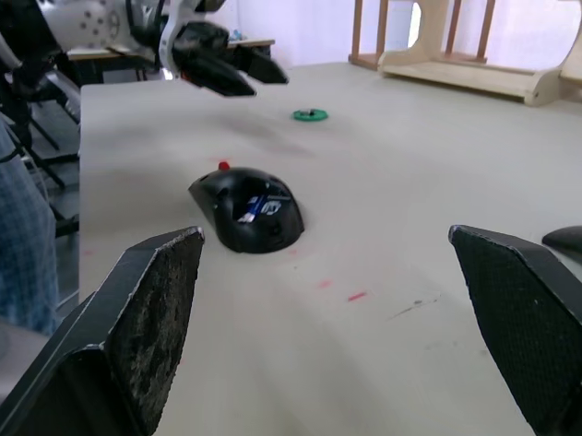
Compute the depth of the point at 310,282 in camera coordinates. 21.0cm.
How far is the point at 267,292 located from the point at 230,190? 8.0cm.
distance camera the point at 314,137 42.1cm.
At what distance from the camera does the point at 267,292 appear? 20.2cm.
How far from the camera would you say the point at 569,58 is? 53.0cm.
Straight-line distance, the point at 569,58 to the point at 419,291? 55.3cm.
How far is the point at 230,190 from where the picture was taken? 24.6cm.
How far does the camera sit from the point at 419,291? 20.1cm.
